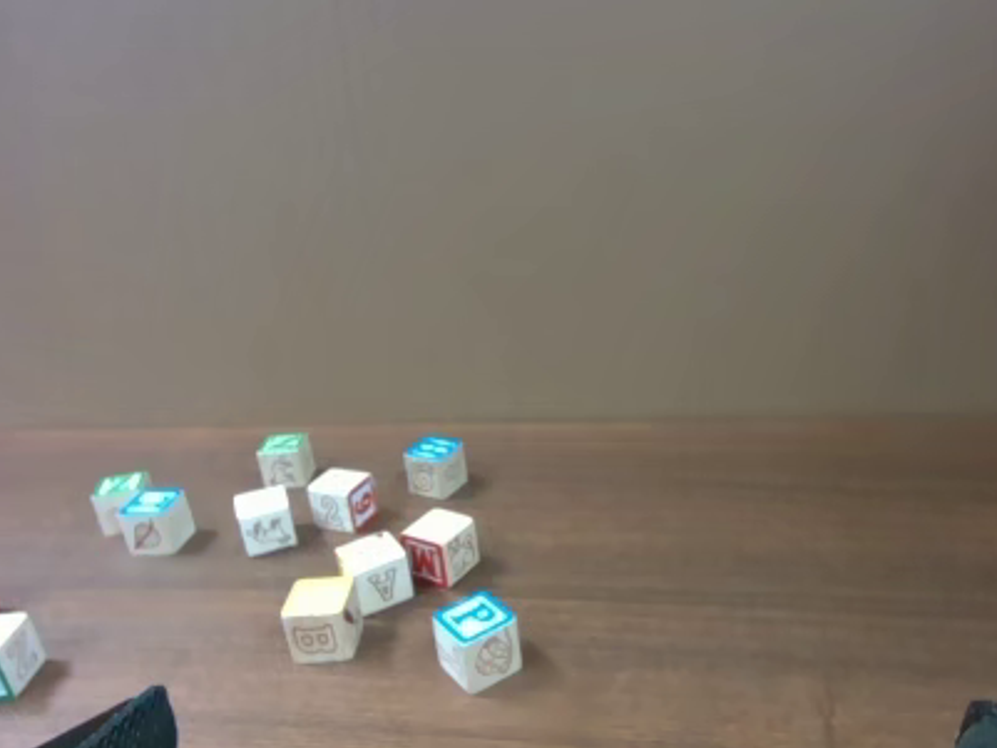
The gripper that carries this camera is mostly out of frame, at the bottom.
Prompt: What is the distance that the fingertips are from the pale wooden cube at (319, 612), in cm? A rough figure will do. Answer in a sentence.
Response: From the end effector fingertips to the pale wooden cube at (319, 612) it is 32 centimeters.

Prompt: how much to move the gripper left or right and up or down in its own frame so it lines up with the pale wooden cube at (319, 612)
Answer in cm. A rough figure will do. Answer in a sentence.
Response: The in-plane displacement from the gripper axis to the pale wooden cube at (319, 612) amounts to 12 centimeters to the left and 16 centimeters down.

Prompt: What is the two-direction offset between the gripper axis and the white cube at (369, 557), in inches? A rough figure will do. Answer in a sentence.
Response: The alignment correction needed for the white cube at (369, 557) in gripper coordinates is 4 inches to the left and 6 inches down.

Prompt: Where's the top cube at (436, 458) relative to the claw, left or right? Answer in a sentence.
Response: Horizontally, the top cube at (436, 458) is offset from the gripper to the left.

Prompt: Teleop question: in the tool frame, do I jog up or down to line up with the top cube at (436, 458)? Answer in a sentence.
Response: In the gripper's frame, the vertical direction toward the top cube at (436, 458) is down.

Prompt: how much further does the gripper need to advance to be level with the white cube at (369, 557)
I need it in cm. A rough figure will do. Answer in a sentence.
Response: Along the tool axis, the white cube at (369, 557) sits beyond the tool tip by 29 centimeters.

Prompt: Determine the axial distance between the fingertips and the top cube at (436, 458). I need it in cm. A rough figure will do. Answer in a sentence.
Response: The remaining forward travel before the fingers are even with the top cube at (436, 458) is 41 centimeters.

